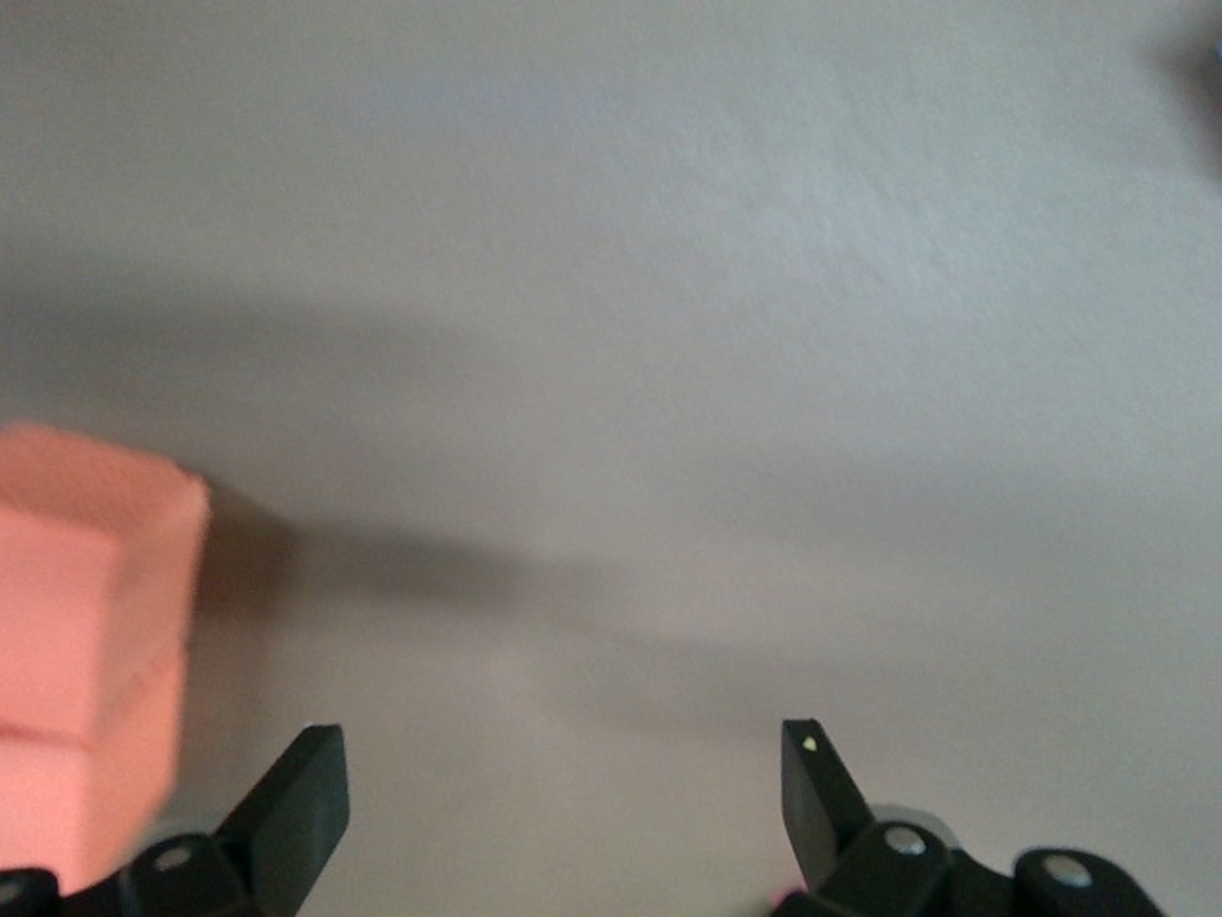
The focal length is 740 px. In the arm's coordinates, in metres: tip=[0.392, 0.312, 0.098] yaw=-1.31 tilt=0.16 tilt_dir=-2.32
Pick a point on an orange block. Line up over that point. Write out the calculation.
Orange block: at (104, 520)
Spot straight below the gripper: (557, 558)
Error right in the picture ≈ -0.121 m
Error up in the picture ≈ 0.036 m
Picture right, in the arm's axes = (cos(yaw), sin(yaw)) = (cos(-1.31), sin(-1.31)) = (0.258, -0.966)
Picture up, in the arm's axes = (-sin(yaw), cos(yaw)) = (0.966, 0.258)
Move = error right × picture right + error up × picture up = -0.121 × (0.258, -0.966) + 0.036 × (0.966, 0.258) = (0.004, 0.126) m
Goal = tip + move = (0.392, 0.312) + (0.004, 0.126) = (0.396, 0.438) m
Distance to move = √(0.004² + 0.126²) = 0.126 m
Lined up before the move (within 0.02 m)? 0.126 ≥ 0.02, so no
